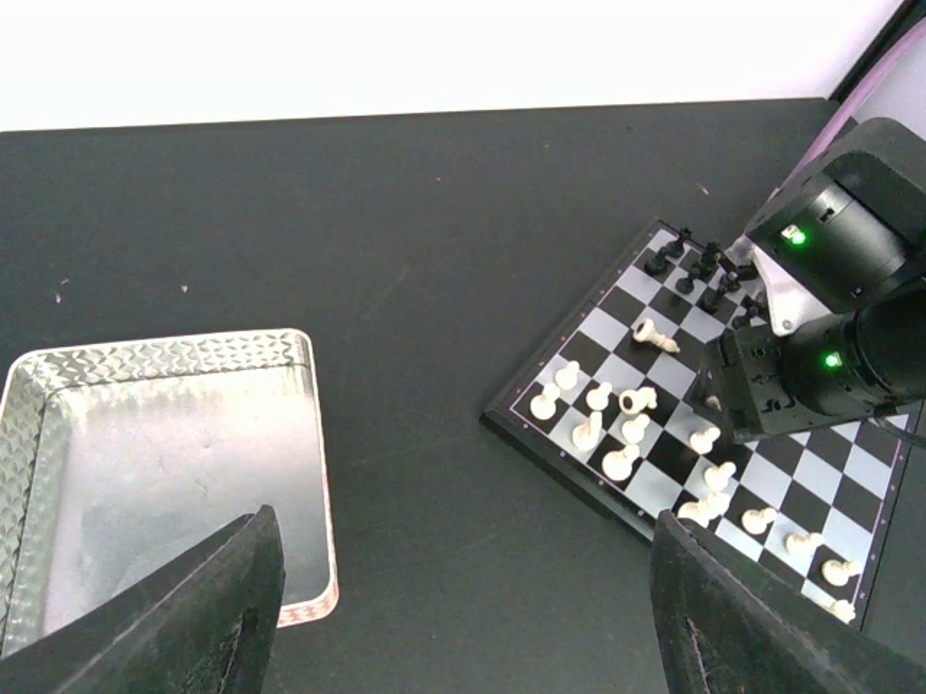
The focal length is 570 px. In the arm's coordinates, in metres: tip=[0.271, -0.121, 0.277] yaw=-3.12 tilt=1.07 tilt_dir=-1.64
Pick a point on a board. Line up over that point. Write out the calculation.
Board: at (831, 480)
Going straight down, the gripper lands at: (386, 683)
Error right in the picture ≈ 0.311 m
Error up in the picture ≈ 0.135 m
Picture right, in the arm's axes = (cos(yaw), sin(yaw)) = (cos(-3.12), sin(-3.12)) = (-1.000, -0.022)
Picture up, in the arm's axes = (-sin(yaw), cos(yaw)) = (0.022, -1.000)
Move = error right · picture right + error up · picture up = 0.311 · (-1.000, -0.022) + 0.135 · (0.022, -1.000) = (-0.308, -0.142) m
Goal = tip + move = (0.271, -0.121) + (-0.308, -0.142) = (-0.037, -0.263) m
Distance to move = √((-0.308)² + (-0.142)²) = 0.339 m
Already lined up (within 0.02 m)? 0.339 ≥ 0.02, so no
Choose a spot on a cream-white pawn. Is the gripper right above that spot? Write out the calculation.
Cream-white pawn: at (541, 404)
Going straight down, the gripper lands at: (386, 683)
Error right in the picture ≈ 0.092 m
Error up in the picture ≈ 0.172 m
Picture right, in the arm's axes = (cos(yaw), sin(yaw)) = (cos(-3.12), sin(-3.12)) = (-1.000, -0.022)
Picture up, in the arm's axes = (-sin(yaw), cos(yaw)) = (0.022, -1.000)
Move = error right · picture right + error up · picture up = 0.092 · (-1.000, -0.022) + 0.172 · (0.022, -1.000) = (-0.088, -0.174) m
Goal = tip + move = (0.271, -0.121) + (-0.088, -0.174) = (0.183, -0.295) m
Distance to move = √((-0.088)² + (-0.174)²) = 0.195 m
Lined up (within 0.02 m)? 0.195 ≥ 0.02, so no
